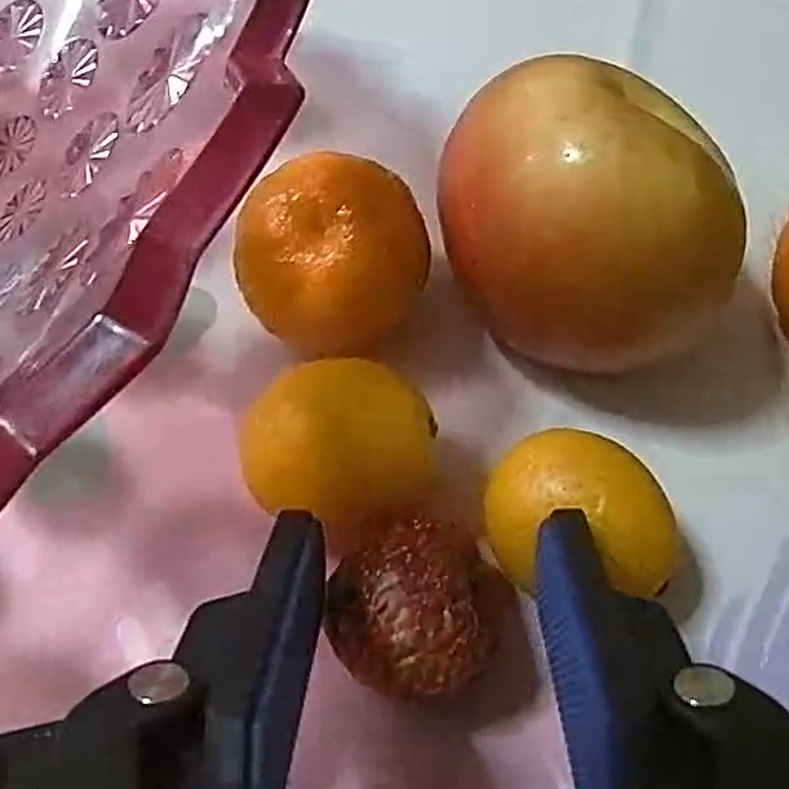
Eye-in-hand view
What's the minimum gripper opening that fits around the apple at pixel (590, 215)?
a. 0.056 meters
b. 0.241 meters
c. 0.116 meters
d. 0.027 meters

a.

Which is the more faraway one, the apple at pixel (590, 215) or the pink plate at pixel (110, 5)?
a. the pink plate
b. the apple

a.

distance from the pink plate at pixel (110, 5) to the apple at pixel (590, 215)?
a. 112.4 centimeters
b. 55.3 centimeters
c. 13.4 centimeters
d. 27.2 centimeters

c.

